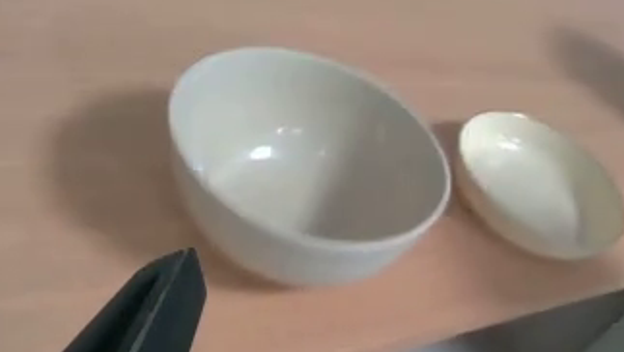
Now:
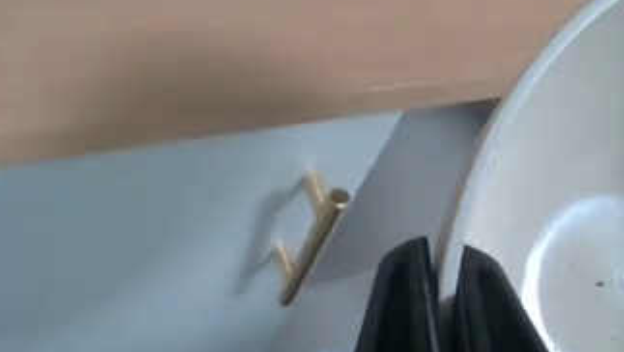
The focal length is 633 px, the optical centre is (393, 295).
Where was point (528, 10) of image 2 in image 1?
[492, 277]
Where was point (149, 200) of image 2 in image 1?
out of view
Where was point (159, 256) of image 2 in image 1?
out of view
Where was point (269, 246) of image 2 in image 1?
out of view
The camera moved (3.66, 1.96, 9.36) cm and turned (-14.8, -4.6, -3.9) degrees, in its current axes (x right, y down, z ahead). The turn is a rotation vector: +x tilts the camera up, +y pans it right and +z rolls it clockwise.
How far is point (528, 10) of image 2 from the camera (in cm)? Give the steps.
In image 1: (492, 277)
Lens distortion: small
Without the rotation = (492, 277) rotated by (14.8, 4.6, 3.9) degrees = (557, 116)
Disparity in y = 116 - 10 = 106 px
Pixels from centre = 116 - 295 = -179 px
Depth = (focal length * move down - pixels from centre * move ahead) / disparity = (633 * 1.96 - (-179) * 9.36) / 106 = (1240.68 - (-1675.44)) / 106 = 2916.12 / 106 = 27.5 cm
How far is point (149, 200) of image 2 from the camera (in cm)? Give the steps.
In image 1: out of view, so can't triangulate
Depth by eye ~ 29.3 cm
